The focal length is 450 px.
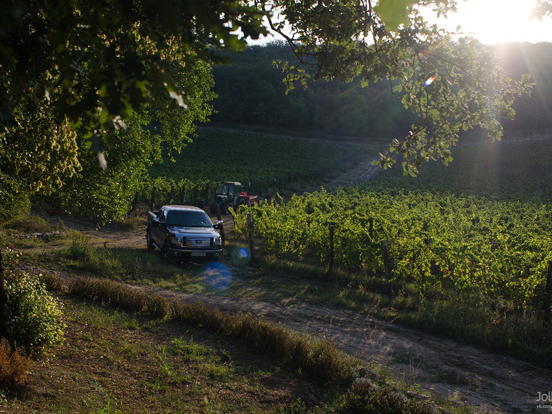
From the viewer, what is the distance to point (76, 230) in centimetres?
1999

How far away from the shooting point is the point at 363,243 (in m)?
13.3

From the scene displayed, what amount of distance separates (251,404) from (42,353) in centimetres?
314

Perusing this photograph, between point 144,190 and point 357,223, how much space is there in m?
17.5

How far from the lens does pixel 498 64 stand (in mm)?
5138

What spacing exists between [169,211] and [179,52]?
34.4 ft

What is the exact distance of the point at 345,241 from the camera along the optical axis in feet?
45.9

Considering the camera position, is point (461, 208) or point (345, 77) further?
point (461, 208)

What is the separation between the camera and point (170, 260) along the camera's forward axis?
14.5 metres

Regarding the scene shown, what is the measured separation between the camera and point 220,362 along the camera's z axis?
717cm

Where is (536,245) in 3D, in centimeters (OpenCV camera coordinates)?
(758, 111, 1285)

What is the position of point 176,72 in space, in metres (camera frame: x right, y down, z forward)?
(-3.26, -4.42, 14.72)

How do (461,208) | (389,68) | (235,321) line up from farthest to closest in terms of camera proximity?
1. (461,208)
2. (235,321)
3. (389,68)

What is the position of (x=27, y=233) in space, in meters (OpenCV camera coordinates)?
(-9.16, 0.99, 16.62)

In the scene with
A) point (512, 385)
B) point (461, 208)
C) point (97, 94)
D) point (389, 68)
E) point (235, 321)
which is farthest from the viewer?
point (461, 208)

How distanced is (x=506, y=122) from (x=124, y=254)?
77718 millimetres

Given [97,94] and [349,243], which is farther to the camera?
[349,243]

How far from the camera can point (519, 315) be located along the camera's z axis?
9532 mm

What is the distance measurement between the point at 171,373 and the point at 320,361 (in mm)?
2225

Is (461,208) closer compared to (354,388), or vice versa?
(354,388)

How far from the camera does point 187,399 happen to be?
5808 millimetres

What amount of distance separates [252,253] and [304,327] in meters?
6.64

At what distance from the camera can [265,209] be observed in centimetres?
1848
